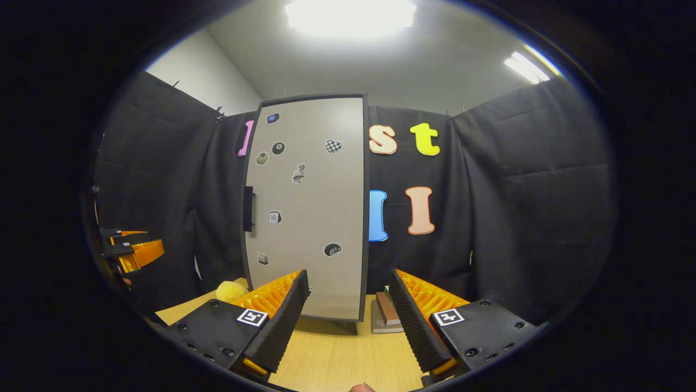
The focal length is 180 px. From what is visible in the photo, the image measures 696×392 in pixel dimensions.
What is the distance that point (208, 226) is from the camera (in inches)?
34.11

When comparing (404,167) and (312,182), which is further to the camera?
(404,167)

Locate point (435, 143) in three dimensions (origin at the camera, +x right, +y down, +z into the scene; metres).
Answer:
(0.569, -0.421, 0.985)

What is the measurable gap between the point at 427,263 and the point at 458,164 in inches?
28.21

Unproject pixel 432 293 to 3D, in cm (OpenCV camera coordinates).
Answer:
(5.7, 7.2, 9.3)

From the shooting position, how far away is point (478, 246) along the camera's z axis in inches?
27.49

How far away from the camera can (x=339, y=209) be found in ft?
1.409

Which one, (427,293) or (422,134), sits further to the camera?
(422,134)

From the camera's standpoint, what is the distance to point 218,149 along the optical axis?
3.165ft

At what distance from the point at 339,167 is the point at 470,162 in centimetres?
84.4

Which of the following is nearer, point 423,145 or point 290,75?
point 423,145

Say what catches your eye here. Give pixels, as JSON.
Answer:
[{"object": "cabinet", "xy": [307, 206]}]

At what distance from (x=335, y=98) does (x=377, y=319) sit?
87.8 cm

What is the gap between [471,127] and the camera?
79.4 cm

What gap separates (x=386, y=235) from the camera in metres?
0.925

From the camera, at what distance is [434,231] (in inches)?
36.47

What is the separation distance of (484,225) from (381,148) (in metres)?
0.769

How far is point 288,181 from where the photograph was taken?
452mm
